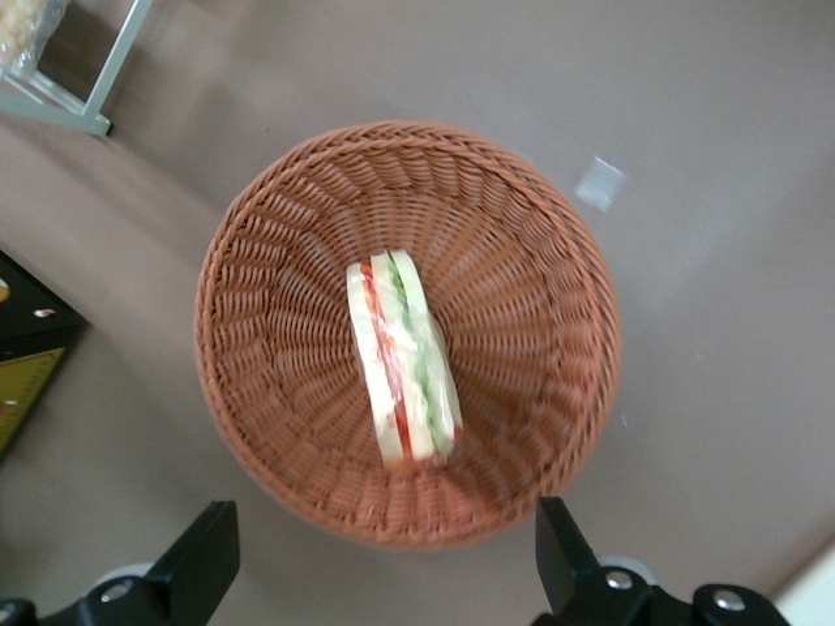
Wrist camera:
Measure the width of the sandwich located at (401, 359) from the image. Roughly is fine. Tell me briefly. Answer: My estimate is 0.05 meters.
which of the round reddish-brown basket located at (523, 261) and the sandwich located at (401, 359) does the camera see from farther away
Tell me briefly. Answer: My answer is the round reddish-brown basket.
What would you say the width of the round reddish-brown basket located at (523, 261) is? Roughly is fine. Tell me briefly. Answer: It measures about 0.29 meters.
